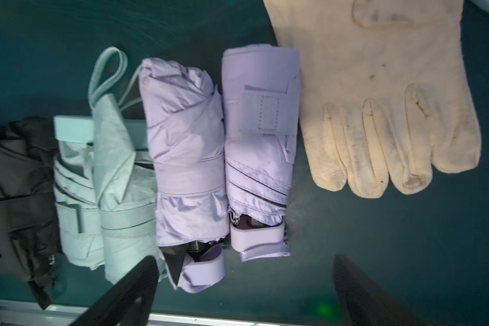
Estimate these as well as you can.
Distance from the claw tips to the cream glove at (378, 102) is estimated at 180 mm.
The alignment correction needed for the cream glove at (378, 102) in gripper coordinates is 124 mm right and 54 mm up.
